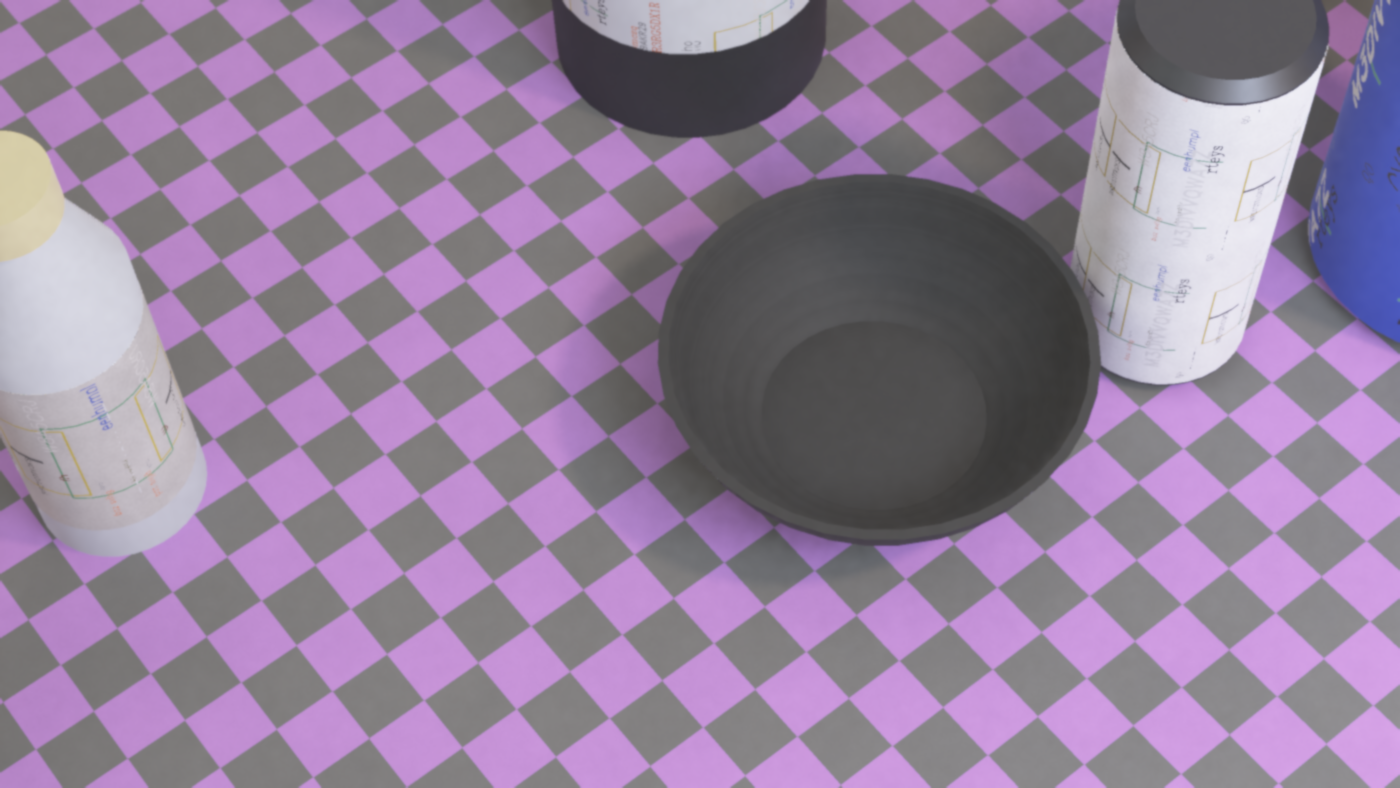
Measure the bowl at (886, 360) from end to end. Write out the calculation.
Physical span ≈ 12.2 cm
Edge pixels: (658, 360), (1100, 360)
Span in the image = 1100 - 658 = 442 px
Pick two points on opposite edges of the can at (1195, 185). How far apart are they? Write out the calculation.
Physical span ≈ 5.1 cm
Edge pixels: (1089, 166), (1281, 201)
Span in the image = √((1281 - 1089)² + (201 - 166)²) = 195 px
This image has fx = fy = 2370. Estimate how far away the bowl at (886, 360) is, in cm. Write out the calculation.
Distance from the camera = focal length × physical span / span in the image = 2370 × 12.2 / 442 = 65.4 cm
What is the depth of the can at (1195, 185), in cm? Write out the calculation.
Distance from the camera = focal length × physical span / span in the image = 2370 × 5.1 / 195 = 62.0 cm
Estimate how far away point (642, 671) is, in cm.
64.5
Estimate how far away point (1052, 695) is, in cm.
63.8
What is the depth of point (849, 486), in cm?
67.1
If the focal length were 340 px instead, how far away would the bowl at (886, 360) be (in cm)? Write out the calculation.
Distance from the camera = focal length × physical span / span in the image = 340 × 12.2 / 442 = 9.4 cm
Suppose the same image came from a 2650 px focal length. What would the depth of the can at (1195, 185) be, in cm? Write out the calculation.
Distance from the camera = focal length × physical span / span in the image = 2650 × 5.1 / 195 = 69.3 cm
